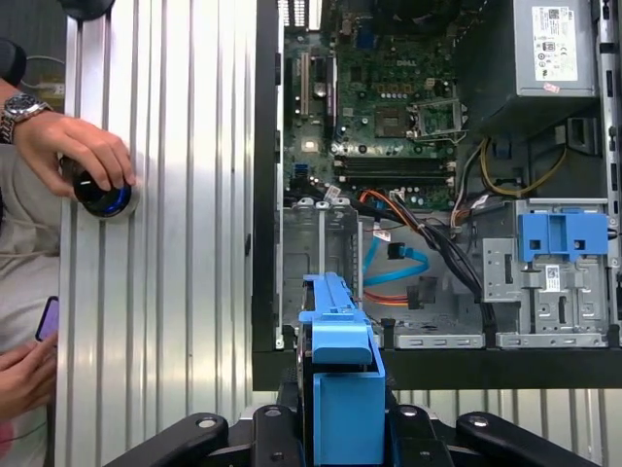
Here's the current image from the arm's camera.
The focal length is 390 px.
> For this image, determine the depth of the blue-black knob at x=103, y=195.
47.9 cm
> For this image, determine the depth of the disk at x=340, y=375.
11.4 cm
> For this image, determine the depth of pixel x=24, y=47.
141.5 cm
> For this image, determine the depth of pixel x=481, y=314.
38.7 cm
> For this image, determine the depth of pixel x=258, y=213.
35.2 cm
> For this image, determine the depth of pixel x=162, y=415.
51.1 cm
